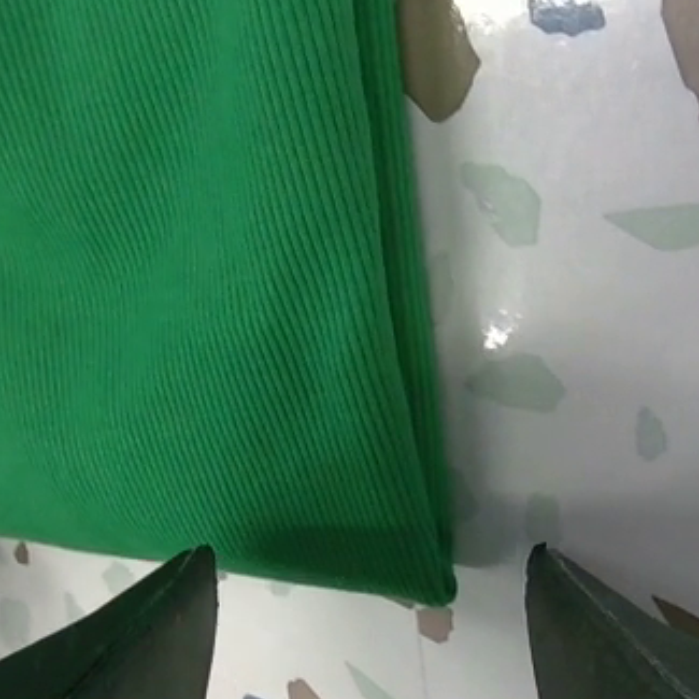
> In which lateral direction, left or right, does the green cloth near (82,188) sit relative to the gripper?
left
> With 0.02 m more along my pointing direction, would I still be short of the green cloth? Return a boolean.
true
